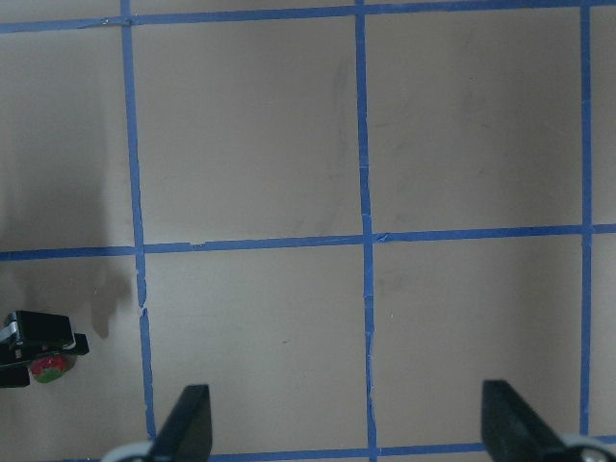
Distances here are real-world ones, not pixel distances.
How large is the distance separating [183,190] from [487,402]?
15.53 inches

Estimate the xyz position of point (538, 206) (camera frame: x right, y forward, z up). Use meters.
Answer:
(0.245, 0.478, 0.028)

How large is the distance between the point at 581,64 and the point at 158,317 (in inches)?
20.57

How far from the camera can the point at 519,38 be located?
0.463 m

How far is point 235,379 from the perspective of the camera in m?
0.489

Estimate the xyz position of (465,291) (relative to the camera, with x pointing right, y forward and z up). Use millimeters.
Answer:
(169, 485, -64)

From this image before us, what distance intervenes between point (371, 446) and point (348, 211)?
263 mm

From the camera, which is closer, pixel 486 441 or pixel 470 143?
pixel 486 441

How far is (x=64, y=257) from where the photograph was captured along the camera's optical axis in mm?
476

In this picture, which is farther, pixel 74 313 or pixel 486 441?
pixel 74 313

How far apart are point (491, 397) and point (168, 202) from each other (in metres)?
0.401

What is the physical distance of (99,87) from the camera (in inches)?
18.21

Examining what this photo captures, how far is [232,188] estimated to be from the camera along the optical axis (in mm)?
473

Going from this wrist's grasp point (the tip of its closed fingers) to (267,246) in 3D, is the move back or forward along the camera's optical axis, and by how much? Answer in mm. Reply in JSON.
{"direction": "forward", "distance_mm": 318}

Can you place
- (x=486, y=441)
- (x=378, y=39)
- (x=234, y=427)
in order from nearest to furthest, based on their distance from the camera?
1. (x=486, y=441)
2. (x=378, y=39)
3. (x=234, y=427)

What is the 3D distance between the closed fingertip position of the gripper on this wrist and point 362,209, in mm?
329

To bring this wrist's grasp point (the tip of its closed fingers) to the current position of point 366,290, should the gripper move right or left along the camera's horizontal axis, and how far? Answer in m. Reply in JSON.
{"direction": "right", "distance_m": 0.049}

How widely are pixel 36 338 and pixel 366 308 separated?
0.315m

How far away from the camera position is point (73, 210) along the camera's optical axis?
47.2cm

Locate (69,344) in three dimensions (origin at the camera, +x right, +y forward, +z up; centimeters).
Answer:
(-22.8, 42.4, -10.6)

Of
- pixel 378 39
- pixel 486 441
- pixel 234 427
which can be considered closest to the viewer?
pixel 486 441

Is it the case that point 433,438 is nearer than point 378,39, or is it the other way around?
point 378,39

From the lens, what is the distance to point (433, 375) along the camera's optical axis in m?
0.492

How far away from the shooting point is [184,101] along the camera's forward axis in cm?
46.5

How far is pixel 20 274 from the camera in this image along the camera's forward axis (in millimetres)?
477

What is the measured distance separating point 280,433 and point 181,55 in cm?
42.0

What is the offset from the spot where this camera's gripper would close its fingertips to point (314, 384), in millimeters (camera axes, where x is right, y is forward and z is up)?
(-7, 330, -109)
